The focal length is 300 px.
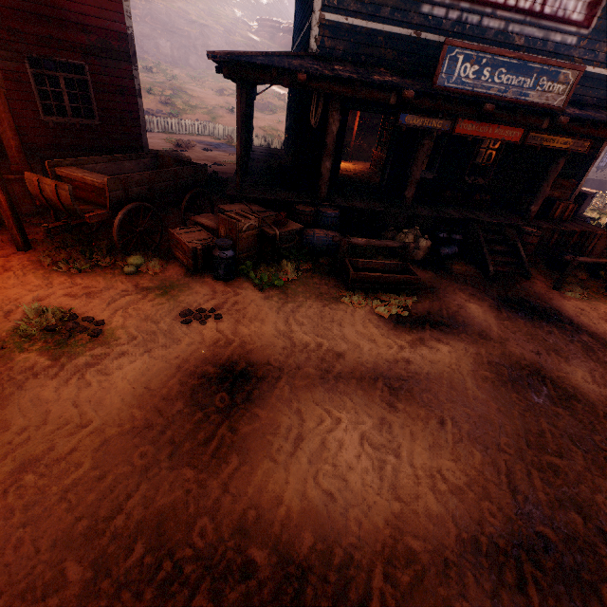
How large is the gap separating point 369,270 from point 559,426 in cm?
408

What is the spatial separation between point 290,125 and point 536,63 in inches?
329

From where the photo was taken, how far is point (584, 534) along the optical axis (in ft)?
9.86

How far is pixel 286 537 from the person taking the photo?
267 centimetres

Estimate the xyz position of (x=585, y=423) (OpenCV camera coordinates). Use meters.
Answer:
(3.91, 1.66, 4.20)

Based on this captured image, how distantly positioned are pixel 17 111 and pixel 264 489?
38.3ft

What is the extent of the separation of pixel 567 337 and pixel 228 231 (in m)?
7.13

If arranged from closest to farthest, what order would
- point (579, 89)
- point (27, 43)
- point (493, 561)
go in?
point (493, 561) < point (27, 43) < point (579, 89)

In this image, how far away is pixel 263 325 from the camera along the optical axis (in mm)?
5078

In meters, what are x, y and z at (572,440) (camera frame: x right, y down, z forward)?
(3.49, 1.78, 3.94)

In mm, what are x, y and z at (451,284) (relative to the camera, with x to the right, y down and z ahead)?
(3618, -474, 7398)

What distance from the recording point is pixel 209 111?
88.8 feet

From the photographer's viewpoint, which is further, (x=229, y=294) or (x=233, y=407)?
(x=229, y=294)

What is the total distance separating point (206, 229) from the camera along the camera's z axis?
6840mm

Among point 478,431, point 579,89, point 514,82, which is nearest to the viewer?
point 478,431

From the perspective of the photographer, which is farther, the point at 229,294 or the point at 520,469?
the point at 229,294

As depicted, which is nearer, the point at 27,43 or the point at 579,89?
the point at 27,43

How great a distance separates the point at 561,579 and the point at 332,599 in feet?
6.83

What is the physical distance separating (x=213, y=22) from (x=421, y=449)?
57.6m

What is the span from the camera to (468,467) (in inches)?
135

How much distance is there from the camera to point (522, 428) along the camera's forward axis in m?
4.00

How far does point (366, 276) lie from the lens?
613cm

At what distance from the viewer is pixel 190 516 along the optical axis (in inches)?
107
